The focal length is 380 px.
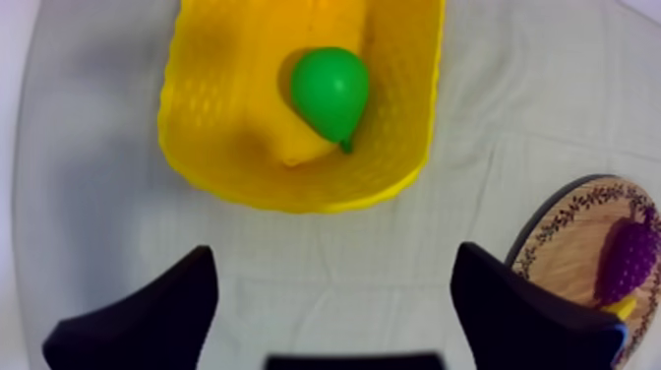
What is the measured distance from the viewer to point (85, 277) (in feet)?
1.167

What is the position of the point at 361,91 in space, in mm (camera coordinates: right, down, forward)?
(26, -79, 304)

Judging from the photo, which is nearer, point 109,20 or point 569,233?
point 109,20

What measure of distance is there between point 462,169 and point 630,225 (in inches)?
10.25

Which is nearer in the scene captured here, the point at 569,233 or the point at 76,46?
the point at 76,46

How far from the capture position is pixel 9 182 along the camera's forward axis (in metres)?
0.339

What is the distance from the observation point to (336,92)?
0.975ft

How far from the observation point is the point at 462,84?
0.370m

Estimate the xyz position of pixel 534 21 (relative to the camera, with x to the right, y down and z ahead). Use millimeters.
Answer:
(241, -196, 369)

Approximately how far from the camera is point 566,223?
0.382 meters

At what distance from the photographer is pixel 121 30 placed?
0.336m

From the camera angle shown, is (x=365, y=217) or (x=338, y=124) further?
(x=365, y=217)

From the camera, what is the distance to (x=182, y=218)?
0.361 m

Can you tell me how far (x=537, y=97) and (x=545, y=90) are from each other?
16 mm

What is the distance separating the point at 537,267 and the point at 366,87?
0.930 feet

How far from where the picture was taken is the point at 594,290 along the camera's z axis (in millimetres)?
404

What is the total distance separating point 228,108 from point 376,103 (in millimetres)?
137
